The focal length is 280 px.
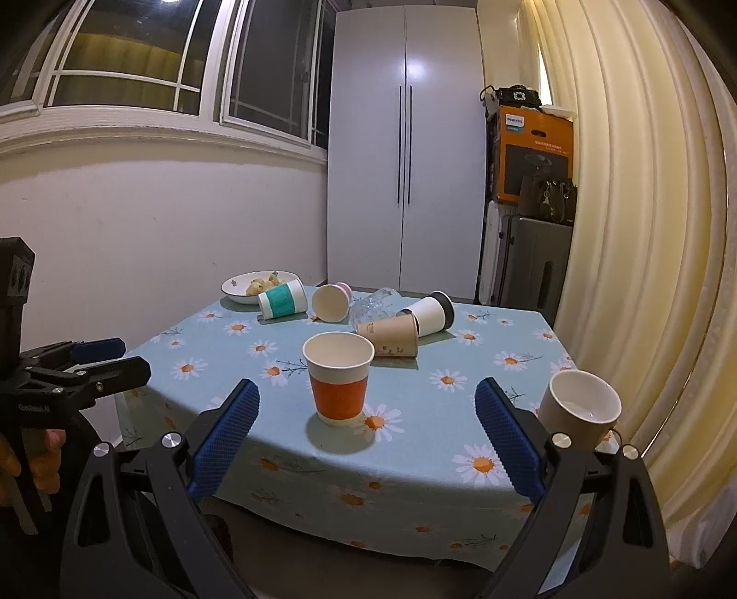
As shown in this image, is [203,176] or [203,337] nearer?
[203,337]

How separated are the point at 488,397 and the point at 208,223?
3.452 feet

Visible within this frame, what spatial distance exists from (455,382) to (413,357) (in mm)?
87

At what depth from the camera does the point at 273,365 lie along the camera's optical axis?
16.40 inches

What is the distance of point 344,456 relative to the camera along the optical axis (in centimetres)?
26.2

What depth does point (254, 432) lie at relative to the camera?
0.926ft

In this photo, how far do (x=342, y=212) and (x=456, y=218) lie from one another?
0.73m

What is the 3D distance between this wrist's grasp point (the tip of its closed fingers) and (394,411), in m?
0.22

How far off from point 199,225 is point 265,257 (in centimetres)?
45.7

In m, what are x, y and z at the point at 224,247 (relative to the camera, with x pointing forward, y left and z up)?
(0.998, 0.551, 0.229)

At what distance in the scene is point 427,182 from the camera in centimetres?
158.3

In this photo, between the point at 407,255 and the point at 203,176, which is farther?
the point at 407,255

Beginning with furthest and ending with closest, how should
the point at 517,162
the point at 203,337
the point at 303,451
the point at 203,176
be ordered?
the point at 517,162, the point at 203,176, the point at 203,337, the point at 303,451

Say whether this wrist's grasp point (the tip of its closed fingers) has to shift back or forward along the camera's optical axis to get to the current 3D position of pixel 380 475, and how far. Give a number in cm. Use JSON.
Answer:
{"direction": "forward", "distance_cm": 11.4}

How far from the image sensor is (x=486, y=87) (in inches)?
46.69

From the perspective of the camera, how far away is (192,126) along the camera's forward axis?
65.7 cm

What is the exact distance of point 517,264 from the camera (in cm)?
115.2

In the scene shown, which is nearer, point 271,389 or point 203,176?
point 271,389

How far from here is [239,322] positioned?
0.55 m

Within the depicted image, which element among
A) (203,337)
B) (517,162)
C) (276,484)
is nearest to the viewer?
(276,484)

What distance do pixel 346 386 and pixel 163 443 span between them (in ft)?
0.72

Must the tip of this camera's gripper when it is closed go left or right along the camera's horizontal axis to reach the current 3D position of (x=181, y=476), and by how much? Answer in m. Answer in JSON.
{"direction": "left", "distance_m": 0.051}

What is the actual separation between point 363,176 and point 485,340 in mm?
1490

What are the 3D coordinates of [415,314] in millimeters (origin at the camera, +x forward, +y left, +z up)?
(483, -86, -14)

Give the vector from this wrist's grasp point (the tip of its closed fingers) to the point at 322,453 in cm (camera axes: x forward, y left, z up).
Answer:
(13.5, 4.6, -11.7)

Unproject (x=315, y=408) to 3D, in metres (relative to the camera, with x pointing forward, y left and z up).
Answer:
(0.332, 0.061, -0.127)

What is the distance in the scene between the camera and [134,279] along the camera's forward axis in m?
0.61
